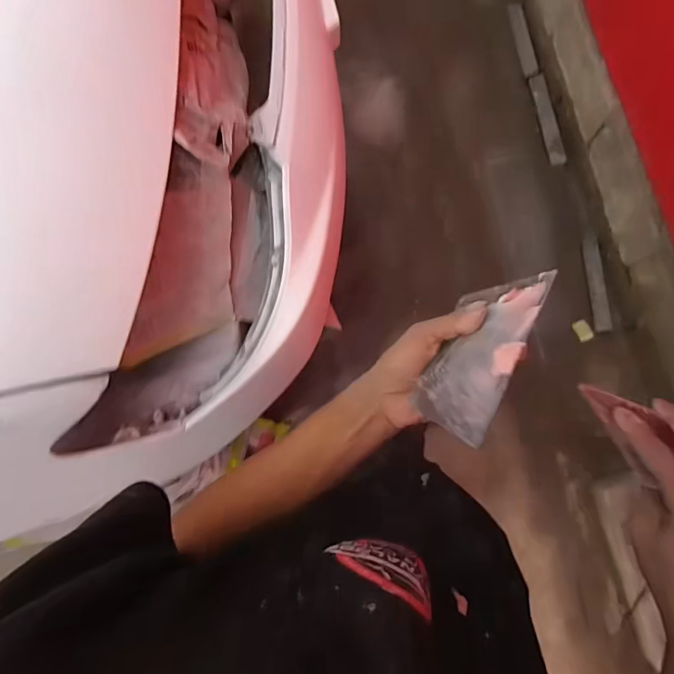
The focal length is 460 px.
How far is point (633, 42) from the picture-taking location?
102.8 cm

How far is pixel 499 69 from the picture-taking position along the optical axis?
161.7 cm

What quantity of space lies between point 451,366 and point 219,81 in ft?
1.774

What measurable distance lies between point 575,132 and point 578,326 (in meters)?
0.634

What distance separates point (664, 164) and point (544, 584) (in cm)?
127.7

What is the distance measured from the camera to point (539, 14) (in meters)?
1.414

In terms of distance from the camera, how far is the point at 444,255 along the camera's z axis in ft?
5.292

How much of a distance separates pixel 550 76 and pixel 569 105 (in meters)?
0.140

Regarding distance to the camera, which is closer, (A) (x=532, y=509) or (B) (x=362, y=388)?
(B) (x=362, y=388)

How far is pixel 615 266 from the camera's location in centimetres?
138.5

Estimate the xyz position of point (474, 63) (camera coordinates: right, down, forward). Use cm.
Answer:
(52.8, -104.9, 165.8)

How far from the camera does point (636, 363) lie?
141.4cm

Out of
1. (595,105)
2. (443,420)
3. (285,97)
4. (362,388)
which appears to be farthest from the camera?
(595,105)

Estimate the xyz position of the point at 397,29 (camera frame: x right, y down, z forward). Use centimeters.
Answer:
(23.5, -119.4, 169.3)

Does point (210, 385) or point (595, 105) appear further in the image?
point (595, 105)

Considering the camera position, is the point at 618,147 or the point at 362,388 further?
the point at 618,147

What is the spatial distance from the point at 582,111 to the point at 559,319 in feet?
2.205

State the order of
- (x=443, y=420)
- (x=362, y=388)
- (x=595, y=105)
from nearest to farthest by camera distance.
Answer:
(x=443, y=420) → (x=362, y=388) → (x=595, y=105)

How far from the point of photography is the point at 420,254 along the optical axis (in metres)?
1.654

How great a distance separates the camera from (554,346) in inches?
60.10

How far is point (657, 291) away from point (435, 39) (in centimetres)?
123.2

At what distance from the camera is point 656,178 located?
112.3cm

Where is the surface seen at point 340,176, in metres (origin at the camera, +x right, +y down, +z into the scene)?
(0.007, -0.259, 0.728)
